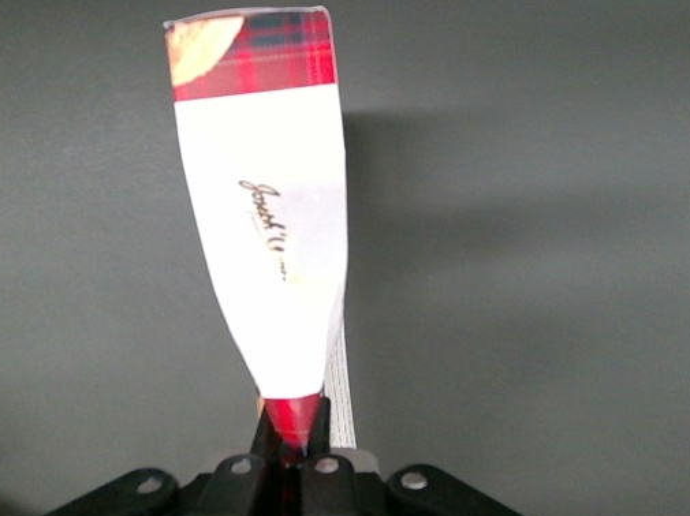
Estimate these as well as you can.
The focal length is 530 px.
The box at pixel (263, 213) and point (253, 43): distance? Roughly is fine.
4 cm
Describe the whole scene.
A black gripper at the bottom of the view is at the narrow end of a mostly white package with red ends, one of them in a plaid pattern. The package has dark cursive writing on it. The background is a plain dark grey surface with a soft shadow to the right.
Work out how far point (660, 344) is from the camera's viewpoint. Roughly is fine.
27 cm
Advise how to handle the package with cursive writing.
Grip gently to avoid crushing it.
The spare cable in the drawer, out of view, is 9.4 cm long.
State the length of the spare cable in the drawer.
9.4 cm
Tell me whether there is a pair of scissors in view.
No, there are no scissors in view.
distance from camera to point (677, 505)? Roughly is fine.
29 cm
